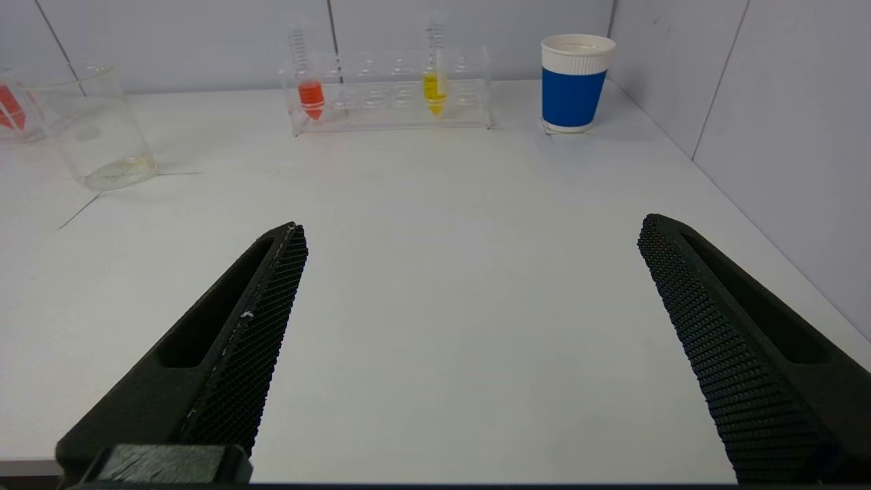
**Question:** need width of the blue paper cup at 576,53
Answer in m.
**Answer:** about 0.064 m

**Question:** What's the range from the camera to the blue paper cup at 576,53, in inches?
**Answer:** about 17.5 in

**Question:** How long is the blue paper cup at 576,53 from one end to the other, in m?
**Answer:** about 0.110 m

